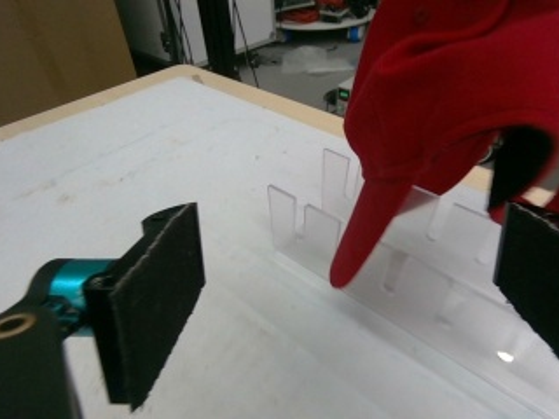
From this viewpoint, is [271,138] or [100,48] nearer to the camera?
[271,138]

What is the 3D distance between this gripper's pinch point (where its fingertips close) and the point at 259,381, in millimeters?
162

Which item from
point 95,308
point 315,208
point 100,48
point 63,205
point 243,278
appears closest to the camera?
point 95,308

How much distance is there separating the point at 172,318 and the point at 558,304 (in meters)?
0.083

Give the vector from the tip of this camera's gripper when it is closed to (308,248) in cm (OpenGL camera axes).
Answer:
(0.5, -2.3, -17.7)

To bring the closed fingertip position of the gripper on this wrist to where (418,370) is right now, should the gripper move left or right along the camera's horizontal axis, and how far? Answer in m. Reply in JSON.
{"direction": "right", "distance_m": 0.069}

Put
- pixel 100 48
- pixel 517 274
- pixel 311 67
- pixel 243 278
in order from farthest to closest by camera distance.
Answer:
pixel 311 67 → pixel 100 48 → pixel 243 278 → pixel 517 274

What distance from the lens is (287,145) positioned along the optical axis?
1.458ft

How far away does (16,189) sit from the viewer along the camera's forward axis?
16.25 inches

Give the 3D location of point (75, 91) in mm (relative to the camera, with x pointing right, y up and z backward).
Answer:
(-930, 542, -1812)

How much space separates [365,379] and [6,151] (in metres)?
0.483

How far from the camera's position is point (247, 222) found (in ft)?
1.141

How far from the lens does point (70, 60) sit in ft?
5.732

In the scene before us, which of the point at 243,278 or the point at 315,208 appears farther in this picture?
the point at 243,278

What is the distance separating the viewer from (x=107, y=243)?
1.116ft

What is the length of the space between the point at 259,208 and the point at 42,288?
0.289 metres

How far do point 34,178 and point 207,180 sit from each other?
18.9 cm

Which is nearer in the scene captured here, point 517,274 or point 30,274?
point 517,274

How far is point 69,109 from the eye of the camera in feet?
1.943

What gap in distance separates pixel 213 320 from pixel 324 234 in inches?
3.86

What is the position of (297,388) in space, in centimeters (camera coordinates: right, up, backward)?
(1.2, -10.9, -23.0)

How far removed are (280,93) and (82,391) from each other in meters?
2.115

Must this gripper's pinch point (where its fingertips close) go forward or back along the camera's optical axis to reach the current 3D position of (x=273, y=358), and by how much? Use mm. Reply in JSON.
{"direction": "forward", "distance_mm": 134}

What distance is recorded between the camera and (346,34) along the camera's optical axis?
9.741 feet

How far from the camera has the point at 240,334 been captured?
0.262 m

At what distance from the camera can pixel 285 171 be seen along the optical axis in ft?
1.325

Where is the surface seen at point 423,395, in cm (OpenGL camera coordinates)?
(8.6, -11.1, -21.9)
